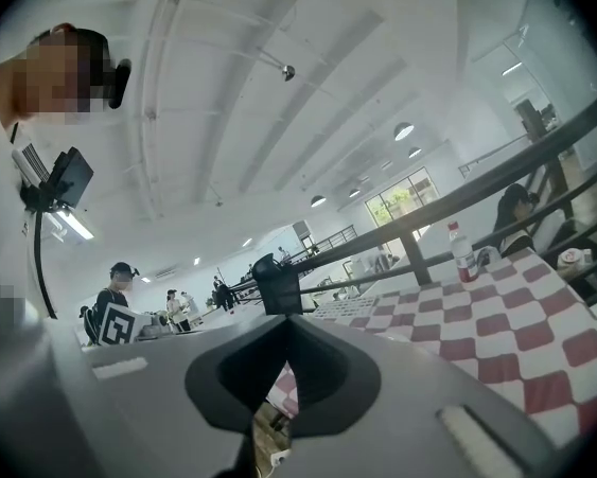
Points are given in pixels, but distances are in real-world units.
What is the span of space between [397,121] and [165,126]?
6262 mm

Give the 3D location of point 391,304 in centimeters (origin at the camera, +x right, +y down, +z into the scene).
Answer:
(39.3, 27.4, 59.9)

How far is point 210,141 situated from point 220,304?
329.2cm

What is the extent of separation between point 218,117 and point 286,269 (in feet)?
10.177

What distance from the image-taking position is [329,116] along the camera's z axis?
139.63 inches

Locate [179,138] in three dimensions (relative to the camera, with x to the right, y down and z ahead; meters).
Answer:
(-2.212, -1.909, 2.294)

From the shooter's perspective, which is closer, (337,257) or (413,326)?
(413,326)

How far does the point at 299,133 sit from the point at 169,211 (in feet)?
14.575

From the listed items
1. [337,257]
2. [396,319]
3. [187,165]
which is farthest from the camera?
[187,165]

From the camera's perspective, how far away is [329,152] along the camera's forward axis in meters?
4.989

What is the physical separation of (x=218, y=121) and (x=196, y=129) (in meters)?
0.453

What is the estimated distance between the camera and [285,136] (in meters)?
3.677

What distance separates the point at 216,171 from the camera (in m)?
3.690

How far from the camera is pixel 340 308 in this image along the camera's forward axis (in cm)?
80.6

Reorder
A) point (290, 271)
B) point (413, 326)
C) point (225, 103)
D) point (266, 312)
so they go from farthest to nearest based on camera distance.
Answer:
point (225, 103) → point (266, 312) → point (290, 271) → point (413, 326)

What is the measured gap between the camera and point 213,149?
296.5 centimetres

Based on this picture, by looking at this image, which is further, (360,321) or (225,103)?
(225,103)

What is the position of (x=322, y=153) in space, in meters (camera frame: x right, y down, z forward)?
(0.821, -2.829, 4.926)

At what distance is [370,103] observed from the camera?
329.3cm

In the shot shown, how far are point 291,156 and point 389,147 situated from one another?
3.839 metres

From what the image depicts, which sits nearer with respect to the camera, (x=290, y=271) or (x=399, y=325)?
(x=399, y=325)

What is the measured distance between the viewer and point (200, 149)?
283.8 centimetres

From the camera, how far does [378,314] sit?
595mm
